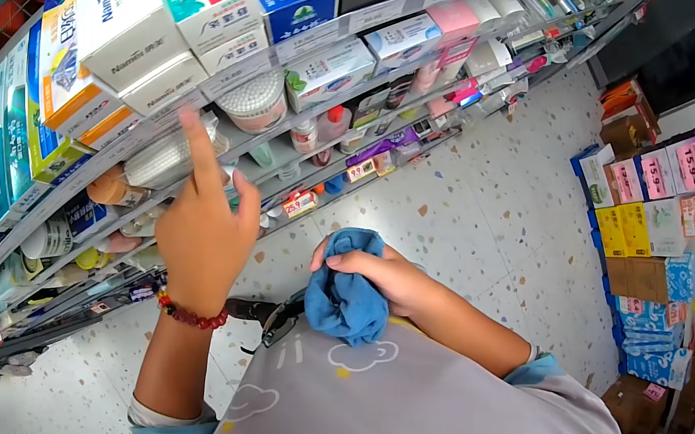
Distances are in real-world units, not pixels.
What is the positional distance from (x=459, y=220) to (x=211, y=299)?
137.0 cm

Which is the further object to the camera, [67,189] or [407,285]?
[407,285]

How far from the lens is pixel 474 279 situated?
56.51 inches

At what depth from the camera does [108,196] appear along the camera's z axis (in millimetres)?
260

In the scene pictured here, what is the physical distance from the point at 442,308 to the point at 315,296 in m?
0.140

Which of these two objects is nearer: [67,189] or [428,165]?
[67,189]

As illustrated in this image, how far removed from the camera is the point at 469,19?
323mm

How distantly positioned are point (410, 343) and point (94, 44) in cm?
35.6

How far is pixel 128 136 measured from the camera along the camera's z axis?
7.19 inches

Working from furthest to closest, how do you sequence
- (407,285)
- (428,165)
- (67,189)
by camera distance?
1. (428,165)
2. (407,285)
3. (67,189)

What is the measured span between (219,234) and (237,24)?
0.181 m

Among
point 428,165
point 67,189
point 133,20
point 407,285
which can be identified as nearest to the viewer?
point 133,20

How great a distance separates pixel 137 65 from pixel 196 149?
9.2 cm

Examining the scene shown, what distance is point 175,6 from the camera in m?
0.124

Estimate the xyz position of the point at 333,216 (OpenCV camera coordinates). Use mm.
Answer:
(-62, -1, 1400)

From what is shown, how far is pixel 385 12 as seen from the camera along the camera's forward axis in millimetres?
216

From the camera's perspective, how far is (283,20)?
0.175 m

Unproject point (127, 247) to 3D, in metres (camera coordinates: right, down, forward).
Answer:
(-0.389, 0.062, 0.453)

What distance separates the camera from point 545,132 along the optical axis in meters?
1.493

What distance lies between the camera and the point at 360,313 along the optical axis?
29.0cm

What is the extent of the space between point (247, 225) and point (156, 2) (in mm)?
215

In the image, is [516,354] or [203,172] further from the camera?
[516,354]

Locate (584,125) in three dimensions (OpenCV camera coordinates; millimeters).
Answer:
(1596, -553, 1549)
